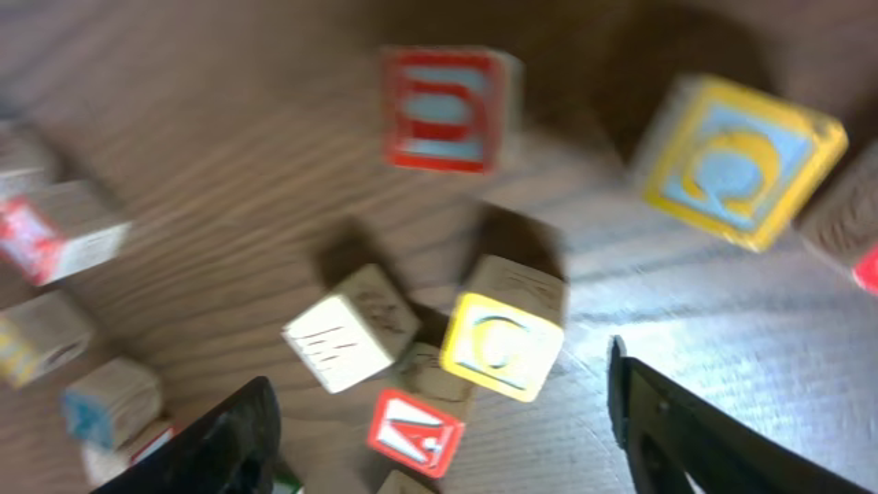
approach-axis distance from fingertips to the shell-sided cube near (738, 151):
2.5 centimetres
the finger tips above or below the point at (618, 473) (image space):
above
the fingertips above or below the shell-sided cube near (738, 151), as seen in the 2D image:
below
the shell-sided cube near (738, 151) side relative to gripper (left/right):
right
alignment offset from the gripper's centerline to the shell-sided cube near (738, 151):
right: 6.6 centimetres; up: 5.0 centimetres
